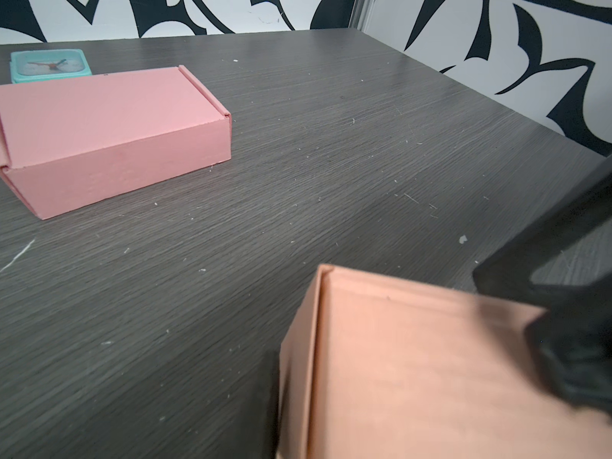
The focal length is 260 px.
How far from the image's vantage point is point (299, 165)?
26.1 centimetres

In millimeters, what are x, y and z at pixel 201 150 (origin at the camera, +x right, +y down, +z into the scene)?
(-92, -65, 218)

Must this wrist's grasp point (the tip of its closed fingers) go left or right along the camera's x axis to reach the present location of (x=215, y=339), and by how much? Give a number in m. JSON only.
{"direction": "left", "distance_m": 0.047}

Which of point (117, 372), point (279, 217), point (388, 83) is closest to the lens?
point (117, 372)

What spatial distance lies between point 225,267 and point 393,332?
0.138m

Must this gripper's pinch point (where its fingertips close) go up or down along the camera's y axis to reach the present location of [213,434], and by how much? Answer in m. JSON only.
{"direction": "down", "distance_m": 0.045}

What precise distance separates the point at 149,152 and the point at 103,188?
0.041 meters

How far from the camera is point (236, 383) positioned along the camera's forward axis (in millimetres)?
139

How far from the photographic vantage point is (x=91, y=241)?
0.550ft

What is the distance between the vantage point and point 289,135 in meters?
0.291

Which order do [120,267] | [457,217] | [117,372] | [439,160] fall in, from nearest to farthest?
1. [117,372]
2. [120,267]
3. [457,217]
4. [439,160]

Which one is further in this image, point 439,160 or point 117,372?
point 439,160

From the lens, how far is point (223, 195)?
0.217 metres

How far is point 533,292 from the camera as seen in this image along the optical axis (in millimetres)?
86

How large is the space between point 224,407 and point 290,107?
30.7cm

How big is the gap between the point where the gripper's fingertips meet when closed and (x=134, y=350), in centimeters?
9.8

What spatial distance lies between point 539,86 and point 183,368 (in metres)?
0.679

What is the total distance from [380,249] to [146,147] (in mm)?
197

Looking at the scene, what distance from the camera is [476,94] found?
1.607ft

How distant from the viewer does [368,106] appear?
0.376 metres

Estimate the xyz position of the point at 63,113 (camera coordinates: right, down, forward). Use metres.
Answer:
(-0.179, -0.080, 0.176)

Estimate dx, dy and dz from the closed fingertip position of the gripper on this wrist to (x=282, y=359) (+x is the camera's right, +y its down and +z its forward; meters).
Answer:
(-0.003, 0.002, 0.011)

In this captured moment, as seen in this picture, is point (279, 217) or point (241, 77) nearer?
point (279, 217)

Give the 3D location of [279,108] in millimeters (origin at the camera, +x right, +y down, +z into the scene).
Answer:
(-35, -146, 323)

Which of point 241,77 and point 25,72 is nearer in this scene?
point 25,72

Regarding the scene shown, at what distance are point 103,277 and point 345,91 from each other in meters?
0.376

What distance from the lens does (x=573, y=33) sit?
0.432m
